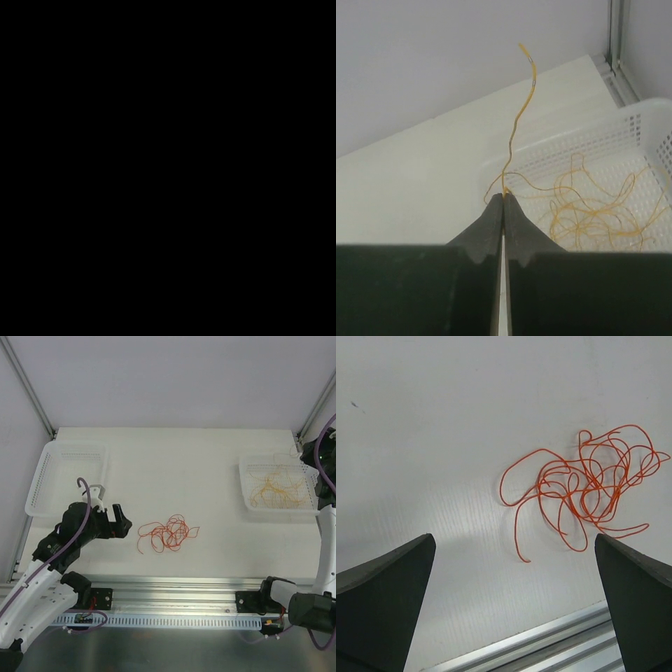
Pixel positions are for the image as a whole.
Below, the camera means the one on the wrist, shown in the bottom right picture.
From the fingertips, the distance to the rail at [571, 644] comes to 0.251 m.
